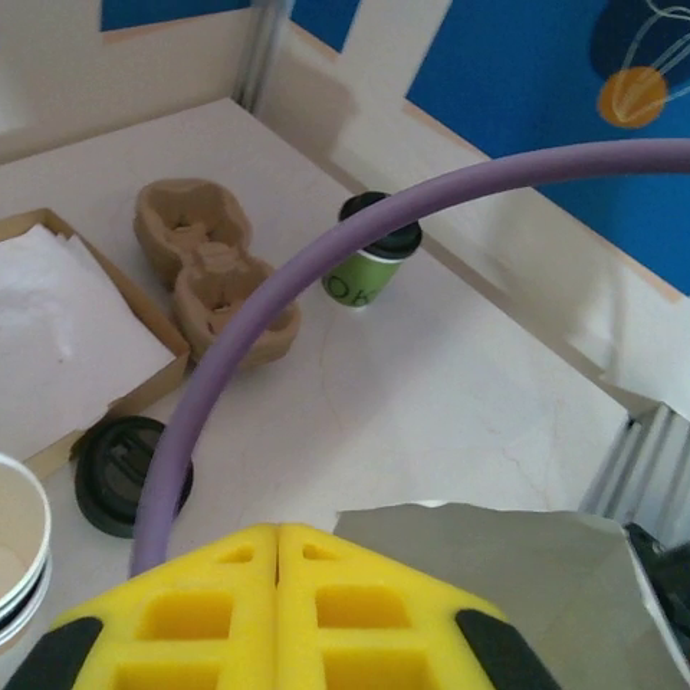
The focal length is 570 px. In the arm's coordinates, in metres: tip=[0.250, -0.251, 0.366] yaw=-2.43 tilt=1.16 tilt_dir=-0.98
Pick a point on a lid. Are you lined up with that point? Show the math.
Lid: pixel (114, 452)
Going straight down, the gripper lands: below the image
Offset right in the image ~ -0.042 m
Offset up in the image ~ 0.178 m
Image right, in the arm's axes = (cos(yaw), sin(yaw)) = (cos(-2.43), sin(-2.43)) = (-0.757, -0.653)
Image up, in the arm's axes = (-sin(yaw), cos(yaw)) = (0.653, -0.757)
Move = offset right * image right + offset up * image up = -0.042 * (-0.757, -0.653) + 0.178 * (0.653, -0.757) = (0.148, -0.107) m
Target = tip + move = (0.250, -0.251) + (0.148, -0.107) = (0.398, -0.358) m
Distance to move = sqrt(0.148**2 + (-0.107)**2) = 0.183 m
Lined up (within 0.02 m)? 0.183 >= 0.02, so no
